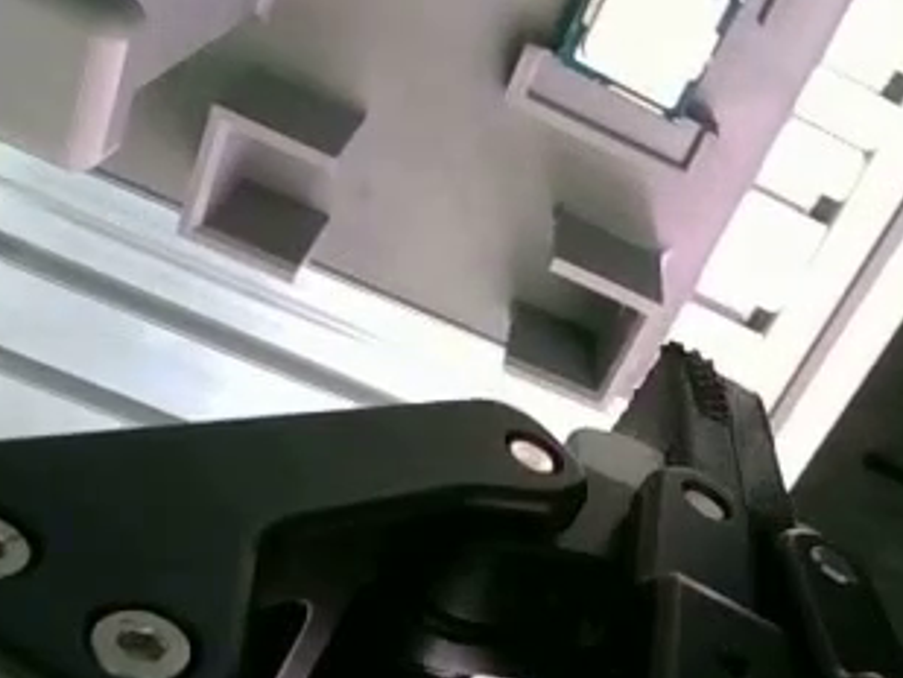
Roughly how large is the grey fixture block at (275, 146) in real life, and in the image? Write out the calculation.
Physical span: about 4.7 cm
Edge pixels: (239, 252), (295, 89)
Span in pixels = sqrt((295 - 239)^2 + (252 - 89)^2) = 172 px
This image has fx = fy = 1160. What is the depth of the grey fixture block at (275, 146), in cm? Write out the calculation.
Depth = focal length * physical span / span in pixels = 1160 * 4.7 / 172 = 31.7 cm
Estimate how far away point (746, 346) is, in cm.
37.4
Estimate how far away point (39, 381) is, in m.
0.383
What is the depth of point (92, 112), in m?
0.191
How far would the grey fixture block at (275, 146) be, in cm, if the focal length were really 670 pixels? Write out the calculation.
Depth = focal length * physical span / span in pixels = 670 * 4.7 / 172 = 18.3 cm
